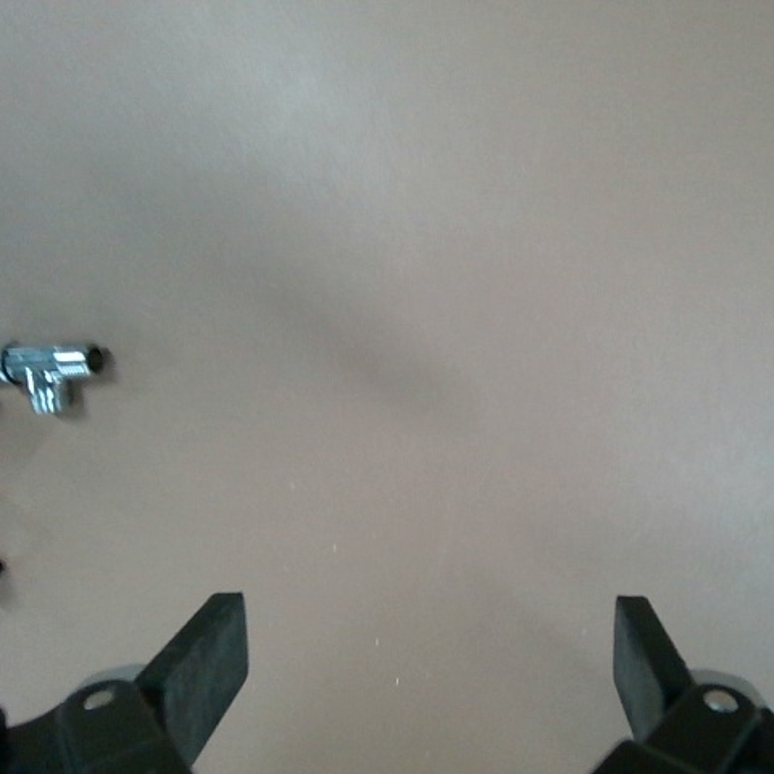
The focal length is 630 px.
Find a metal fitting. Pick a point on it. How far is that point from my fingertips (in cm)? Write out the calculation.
Where the fingertips would meet: pixel (430, 630), depth ~ 16.4 cm
Metal fitting: pixel (47, 371), depth ~ 33.4 cm
Forward = object depth - fingertip depth = 33.4 - 16.4 = 17.0 cm
Right of the fingertips ~ -21.7 cm
Down from the fingertips ~ -7.4 cm
Distance = sqrt(forward**2 + right**2 + down**2) = sqrt(17.0**2 + (-21.7)**2 + (-7.4)**2) = 28.5 cm
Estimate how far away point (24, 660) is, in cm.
37.0
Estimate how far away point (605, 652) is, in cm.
34.6
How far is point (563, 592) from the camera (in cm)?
34.4
